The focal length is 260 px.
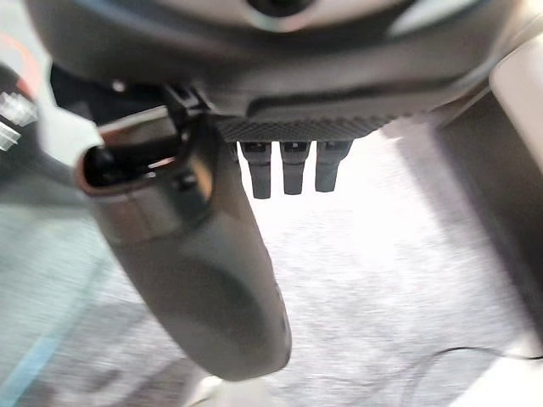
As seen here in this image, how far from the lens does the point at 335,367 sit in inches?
20.28

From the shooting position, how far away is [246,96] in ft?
0.179

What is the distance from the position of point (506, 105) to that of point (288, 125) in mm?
666

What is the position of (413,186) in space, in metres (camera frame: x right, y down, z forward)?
(0.377, -0.066, 0.678)

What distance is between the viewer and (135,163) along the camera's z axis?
0.062m

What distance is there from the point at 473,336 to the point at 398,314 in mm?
182

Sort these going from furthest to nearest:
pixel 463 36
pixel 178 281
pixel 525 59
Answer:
pixel 525 59 > pixel 178 281 > pixel 463 36

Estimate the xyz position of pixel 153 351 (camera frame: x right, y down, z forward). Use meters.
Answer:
(-0.226, 0.270, 0.493)

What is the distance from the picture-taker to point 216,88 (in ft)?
0.174

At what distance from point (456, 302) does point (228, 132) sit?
2.350 feet

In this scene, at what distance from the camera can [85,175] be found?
0.188 ft

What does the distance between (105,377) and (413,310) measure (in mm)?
635

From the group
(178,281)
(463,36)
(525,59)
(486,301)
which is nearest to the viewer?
(463,36)

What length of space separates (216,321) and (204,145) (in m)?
0.054

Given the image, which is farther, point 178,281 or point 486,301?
point 486,301

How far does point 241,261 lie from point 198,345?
0.037 m

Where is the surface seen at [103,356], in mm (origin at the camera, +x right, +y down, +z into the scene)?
(-312, 273, 479)

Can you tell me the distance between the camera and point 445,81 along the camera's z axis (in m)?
0.052

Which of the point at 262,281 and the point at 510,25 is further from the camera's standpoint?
the point at 262,281

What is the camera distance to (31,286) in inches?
20.10

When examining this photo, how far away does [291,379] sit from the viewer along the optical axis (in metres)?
0.499

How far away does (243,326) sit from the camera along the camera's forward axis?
0.278 feet

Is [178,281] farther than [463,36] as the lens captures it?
Yes
